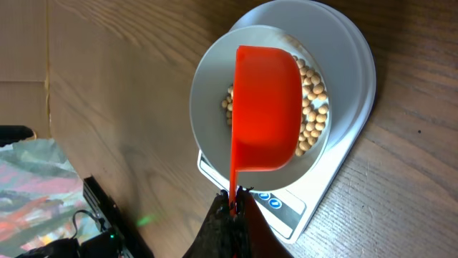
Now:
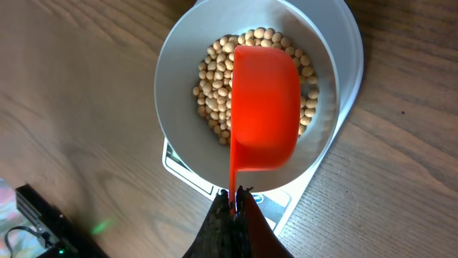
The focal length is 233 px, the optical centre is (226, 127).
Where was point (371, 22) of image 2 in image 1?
[386, 46]
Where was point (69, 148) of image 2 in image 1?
[126, 148]
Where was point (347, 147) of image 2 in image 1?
[363, 162]
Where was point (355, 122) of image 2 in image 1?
[371, 138]
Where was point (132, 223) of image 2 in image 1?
[170, 218]
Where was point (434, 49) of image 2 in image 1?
[450, 71]
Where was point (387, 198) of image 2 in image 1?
[405, 216]
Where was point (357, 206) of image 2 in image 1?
[374, 221]
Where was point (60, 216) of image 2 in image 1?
[113, 206]
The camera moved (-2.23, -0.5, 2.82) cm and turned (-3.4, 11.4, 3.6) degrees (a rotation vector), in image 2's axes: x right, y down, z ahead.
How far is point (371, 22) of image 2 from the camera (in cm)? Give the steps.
In image 1: (386, 46)
Lens distortion: small
Corrected for the turn = (386, 46) rotated by (3.4, -11.4, -3.6) degrees = (323, 32)
Disparity in x = 323 − 371 = -48 px
Pixels from centre = 323 − 226 = 97 px
Depth = (focal length × move right − pixels from centre × move ahead) / disparity = (233 × (-2.23) − 97 × 2.82) / (-48) = (-519.59 − 273.54) / (-48) = -793.13 / (-48) = 16.5 cm
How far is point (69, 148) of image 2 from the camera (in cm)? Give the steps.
In image 1: (126, 148)
Lens distortion: small
Corrected for the turn = (126, 148) rotated by (3.4, -11.4, -3.6) degrees = (67, 144)
Disparity in y = 144 − 148 = -4 px, too small to triangulate
Depth ≈ 39.5 cm
